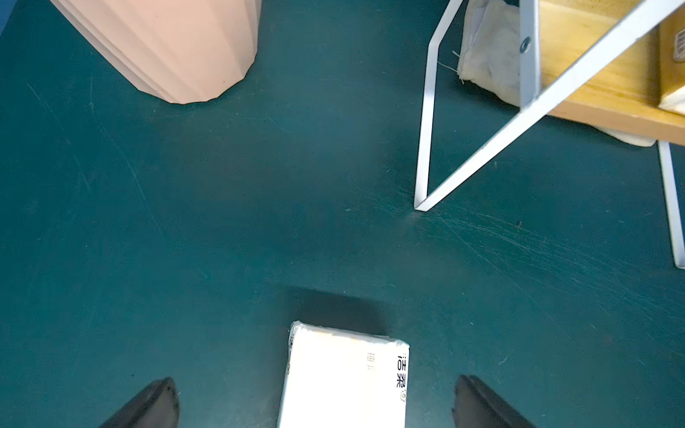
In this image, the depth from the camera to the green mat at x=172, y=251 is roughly 25 cm.
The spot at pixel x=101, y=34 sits 19 cm from the camera.
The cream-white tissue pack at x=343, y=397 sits 21 cm from the camera.
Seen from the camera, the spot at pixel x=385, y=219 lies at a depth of 29 cm.
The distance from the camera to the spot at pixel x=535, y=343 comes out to 29 cm.
